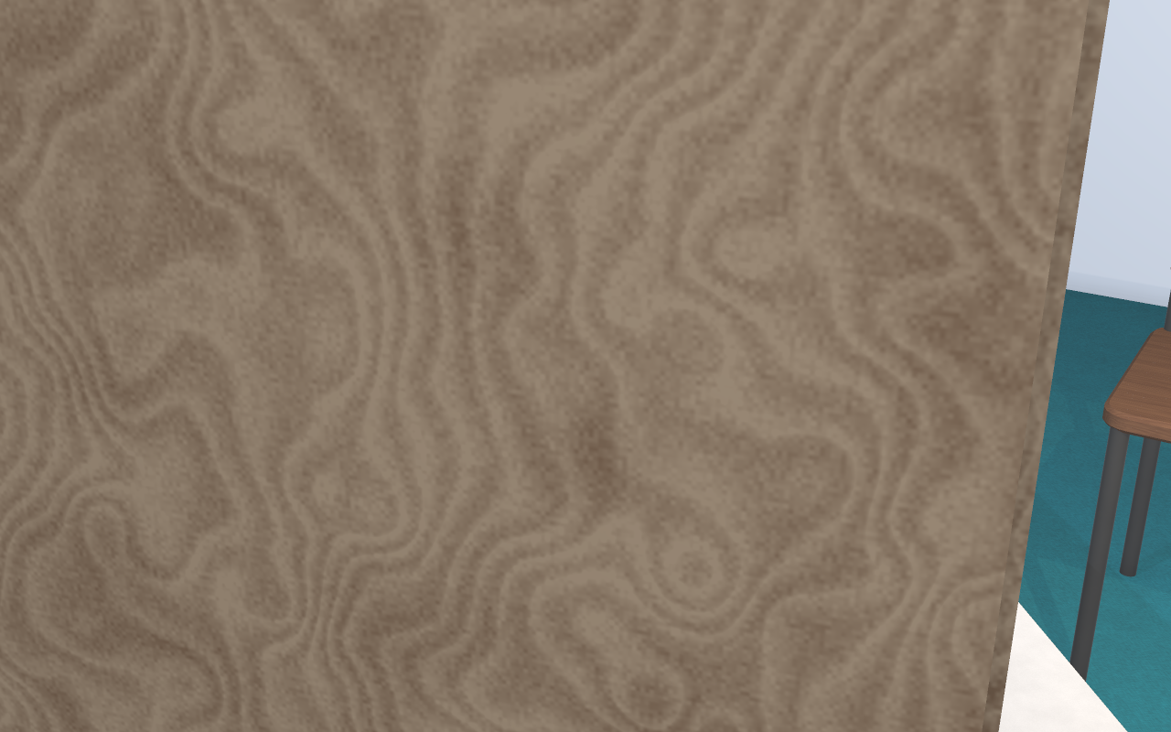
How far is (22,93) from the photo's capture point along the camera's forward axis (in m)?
0.299

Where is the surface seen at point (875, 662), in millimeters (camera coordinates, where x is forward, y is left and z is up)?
(286, -61, -62)

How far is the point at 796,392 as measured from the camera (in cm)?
26.9

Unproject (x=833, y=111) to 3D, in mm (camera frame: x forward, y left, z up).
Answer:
(247, -45, 46)

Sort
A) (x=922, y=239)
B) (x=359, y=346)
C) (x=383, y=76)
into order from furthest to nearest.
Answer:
1. (x=359, y=346)
2. (x=383, y=76)
3. (x=922, y=239)

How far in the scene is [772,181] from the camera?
25.5 cm

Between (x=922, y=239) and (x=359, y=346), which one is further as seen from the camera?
(x=359, y=346)

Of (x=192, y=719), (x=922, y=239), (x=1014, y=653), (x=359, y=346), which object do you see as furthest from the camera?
(x=1014, y=653)

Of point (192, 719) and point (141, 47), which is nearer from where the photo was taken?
point (141, 47)

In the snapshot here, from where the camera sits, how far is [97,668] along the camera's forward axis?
0.357 m

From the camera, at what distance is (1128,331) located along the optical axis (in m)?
3.535

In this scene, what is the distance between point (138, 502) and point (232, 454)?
0.033 metres

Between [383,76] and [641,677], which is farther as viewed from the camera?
[641,677]

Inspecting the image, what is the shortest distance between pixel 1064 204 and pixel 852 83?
44mm

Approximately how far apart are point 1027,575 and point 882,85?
2.321 meters

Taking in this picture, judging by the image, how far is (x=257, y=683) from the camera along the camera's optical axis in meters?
0.342

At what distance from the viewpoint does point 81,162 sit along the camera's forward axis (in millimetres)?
301

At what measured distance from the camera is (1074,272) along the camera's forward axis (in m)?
3.814

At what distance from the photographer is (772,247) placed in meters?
0.260

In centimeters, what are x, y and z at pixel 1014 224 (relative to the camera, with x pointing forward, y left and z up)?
(24.5, -7.7, 2.5)

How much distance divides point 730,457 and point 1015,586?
6.2cm

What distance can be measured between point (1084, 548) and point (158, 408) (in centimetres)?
242.3

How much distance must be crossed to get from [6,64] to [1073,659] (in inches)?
81.39
